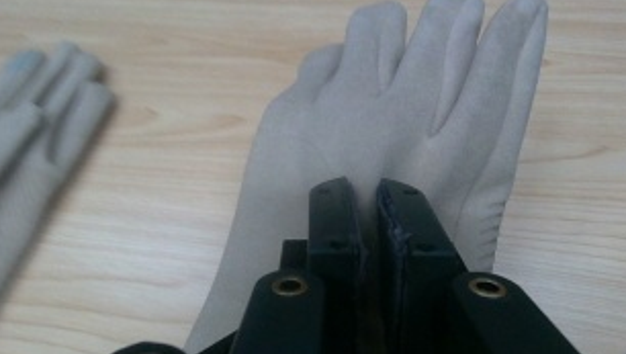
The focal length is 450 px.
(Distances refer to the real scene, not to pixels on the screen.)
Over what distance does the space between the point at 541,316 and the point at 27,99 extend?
265mm

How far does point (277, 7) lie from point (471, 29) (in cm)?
16.9

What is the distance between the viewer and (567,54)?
0.26 meters

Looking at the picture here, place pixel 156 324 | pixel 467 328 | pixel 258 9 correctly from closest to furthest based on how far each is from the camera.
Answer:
pixel 467 328 → pixel 156 324 → pixel 258 9

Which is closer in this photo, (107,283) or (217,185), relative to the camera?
(107,283)

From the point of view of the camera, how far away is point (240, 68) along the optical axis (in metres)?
0.27

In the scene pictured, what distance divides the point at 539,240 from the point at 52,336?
0.672 feet

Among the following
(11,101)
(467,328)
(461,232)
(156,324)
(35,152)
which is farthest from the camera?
(11,101)

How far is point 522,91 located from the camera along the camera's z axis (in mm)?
144

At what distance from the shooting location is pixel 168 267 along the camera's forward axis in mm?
191

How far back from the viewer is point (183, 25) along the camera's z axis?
0.30m

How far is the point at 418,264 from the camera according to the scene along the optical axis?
2.97 inches

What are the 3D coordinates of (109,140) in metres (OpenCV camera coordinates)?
(-0.108, -0.019, 0.238)

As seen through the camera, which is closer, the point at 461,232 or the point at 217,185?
the point at 461,232

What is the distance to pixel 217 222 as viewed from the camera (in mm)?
203

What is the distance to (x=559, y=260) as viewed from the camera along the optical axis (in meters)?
0.18

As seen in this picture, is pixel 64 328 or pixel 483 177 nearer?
pixel 483 177

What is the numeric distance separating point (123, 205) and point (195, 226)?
39mm

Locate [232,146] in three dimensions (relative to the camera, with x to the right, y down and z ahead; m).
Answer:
(-0.041, -0.016, 0.230)

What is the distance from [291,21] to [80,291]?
7.90 inches

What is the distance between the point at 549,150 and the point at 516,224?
0.05m

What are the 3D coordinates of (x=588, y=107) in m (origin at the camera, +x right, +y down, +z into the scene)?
(0.144, -0.036, 0.231)

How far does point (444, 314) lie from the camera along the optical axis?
0.07m
